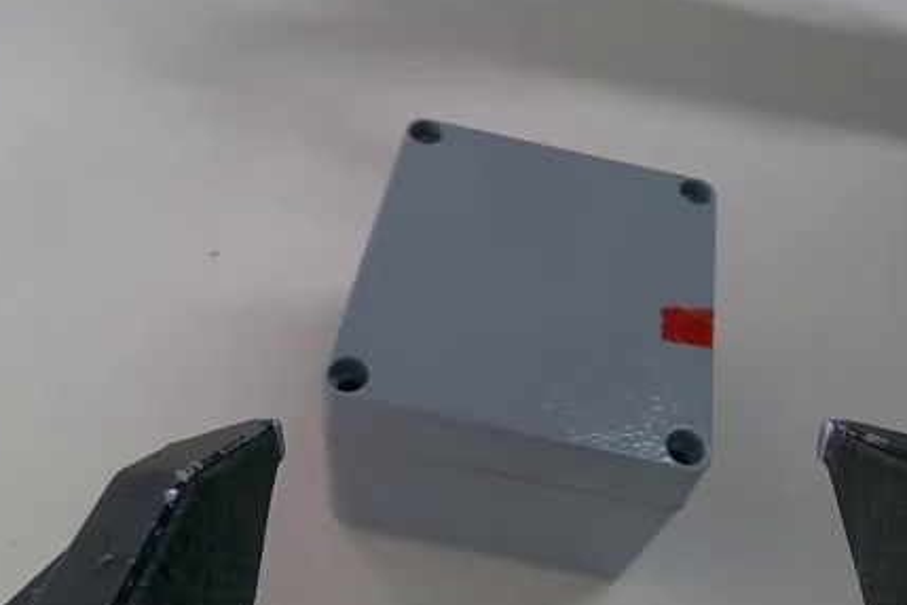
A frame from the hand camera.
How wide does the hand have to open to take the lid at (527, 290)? 7.0 cm
